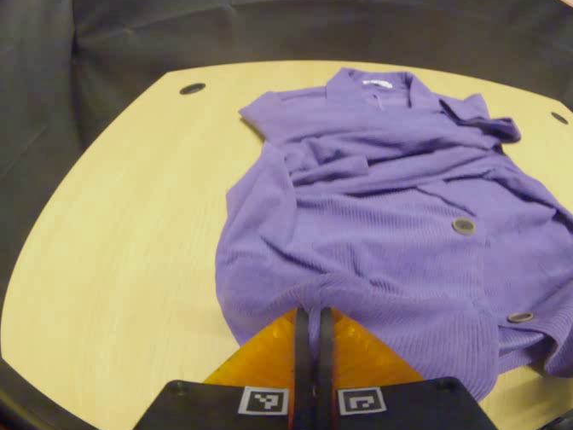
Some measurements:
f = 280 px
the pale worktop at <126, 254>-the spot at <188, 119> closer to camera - the pale worktop at <126, 254>
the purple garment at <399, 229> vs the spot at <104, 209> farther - the spot at <104, 209>
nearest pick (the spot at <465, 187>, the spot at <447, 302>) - the spot at <447, 302>
